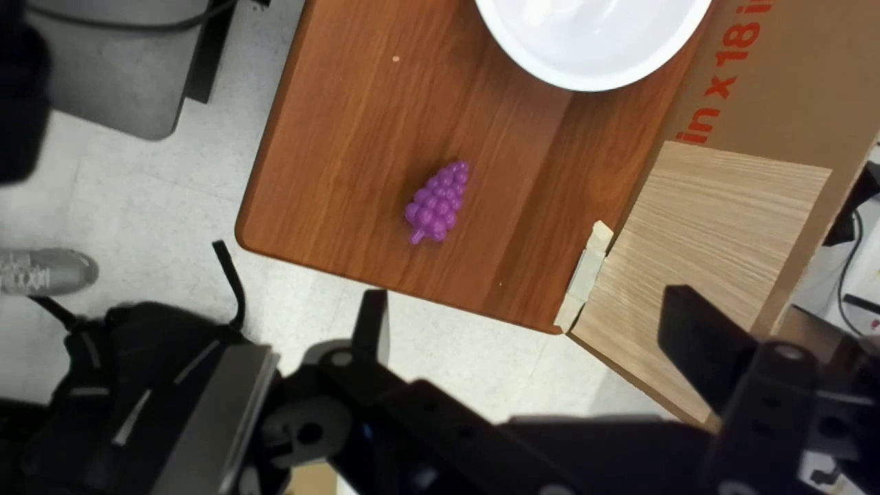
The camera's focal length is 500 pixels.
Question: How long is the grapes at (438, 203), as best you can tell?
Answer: It's about 8.5 cm long.

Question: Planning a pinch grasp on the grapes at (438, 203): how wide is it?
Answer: roughly 3.8 cm

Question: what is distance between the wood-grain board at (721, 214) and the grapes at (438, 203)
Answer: Approximately 25.2 cm.

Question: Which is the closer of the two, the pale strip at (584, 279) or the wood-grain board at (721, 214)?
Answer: Should be the wood-grain board.

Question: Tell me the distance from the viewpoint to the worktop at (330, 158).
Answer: I'd estimate 41.9 cm.

